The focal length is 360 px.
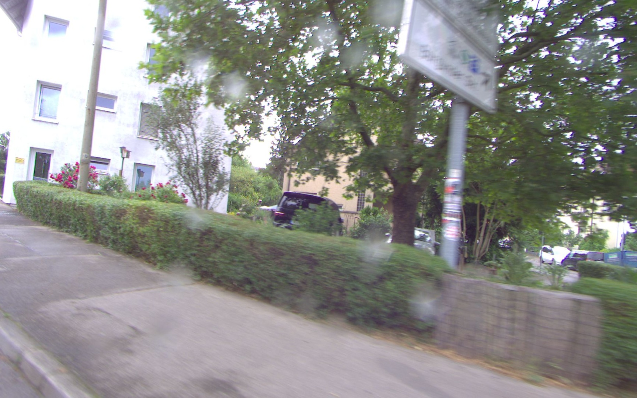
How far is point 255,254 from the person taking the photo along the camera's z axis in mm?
5106

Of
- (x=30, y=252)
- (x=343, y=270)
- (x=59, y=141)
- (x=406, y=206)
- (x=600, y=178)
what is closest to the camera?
(x=343, y=270)

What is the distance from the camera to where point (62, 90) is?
1554 centimetres

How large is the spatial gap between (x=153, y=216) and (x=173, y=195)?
423cm

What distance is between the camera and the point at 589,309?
145 inches

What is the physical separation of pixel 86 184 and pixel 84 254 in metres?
4.83

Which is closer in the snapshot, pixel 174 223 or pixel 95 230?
pixel 174 223

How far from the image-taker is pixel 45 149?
15253mm

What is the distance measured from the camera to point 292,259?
487 centimetres

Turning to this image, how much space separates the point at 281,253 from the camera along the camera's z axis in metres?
4.78

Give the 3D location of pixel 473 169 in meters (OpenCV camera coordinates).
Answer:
(2.90, -0.52, 6.93)

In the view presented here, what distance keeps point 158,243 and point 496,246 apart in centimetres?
2137

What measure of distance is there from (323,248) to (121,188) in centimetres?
945

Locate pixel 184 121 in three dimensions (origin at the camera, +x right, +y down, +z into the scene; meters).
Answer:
(-3.72, -2.07, 10.09)

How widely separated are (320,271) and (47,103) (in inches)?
669

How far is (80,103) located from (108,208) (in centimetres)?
1114

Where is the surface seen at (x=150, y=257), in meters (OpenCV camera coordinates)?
(-3.26, 1.09, 6.92)

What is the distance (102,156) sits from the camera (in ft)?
52.5

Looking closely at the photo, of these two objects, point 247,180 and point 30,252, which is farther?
point 247,180

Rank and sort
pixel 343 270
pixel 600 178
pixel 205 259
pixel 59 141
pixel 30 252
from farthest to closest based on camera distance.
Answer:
1. pixel 59 141
2. pixel 600 178
3. pixel 30 252
4. pixel 205 259
5. pixel 343 270

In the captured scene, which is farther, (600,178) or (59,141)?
(59,141)

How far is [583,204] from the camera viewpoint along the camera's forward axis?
25.4ft

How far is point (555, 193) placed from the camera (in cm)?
697
